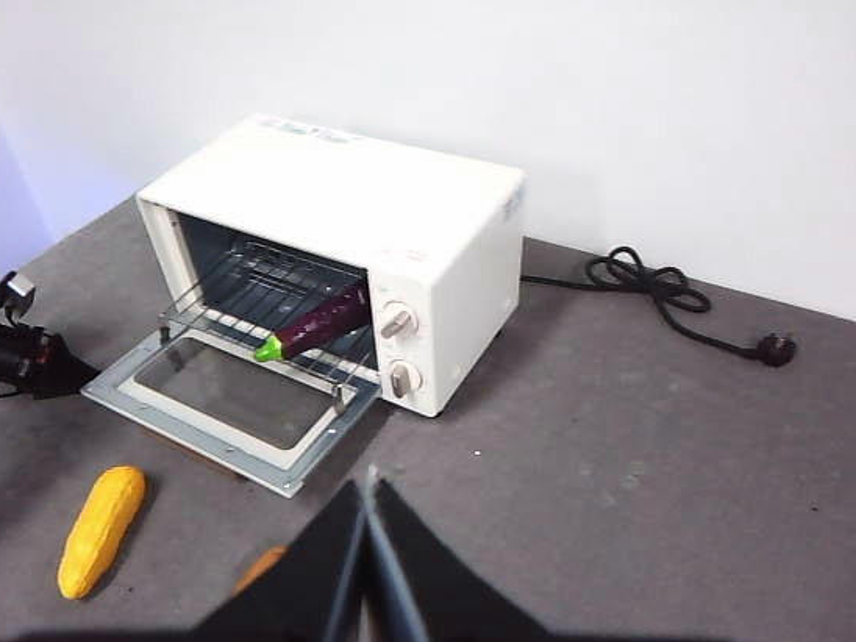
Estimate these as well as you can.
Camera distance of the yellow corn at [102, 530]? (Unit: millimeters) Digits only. 646
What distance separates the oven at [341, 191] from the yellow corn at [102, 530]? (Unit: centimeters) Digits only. 39.6
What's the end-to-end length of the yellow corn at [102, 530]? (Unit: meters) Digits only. 0.132
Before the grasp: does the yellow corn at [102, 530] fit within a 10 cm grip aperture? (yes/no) yes
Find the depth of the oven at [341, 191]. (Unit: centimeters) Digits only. 70.8
